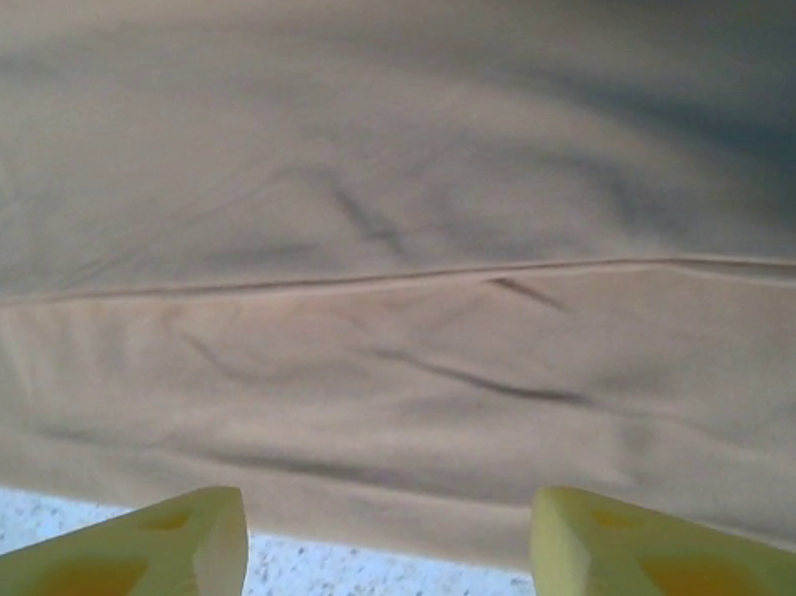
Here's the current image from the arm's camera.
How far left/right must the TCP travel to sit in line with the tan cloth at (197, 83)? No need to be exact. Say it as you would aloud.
left five centimetres
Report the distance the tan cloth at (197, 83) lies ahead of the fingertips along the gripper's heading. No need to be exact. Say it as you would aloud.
eleven centimetres
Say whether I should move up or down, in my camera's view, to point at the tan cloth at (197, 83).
up
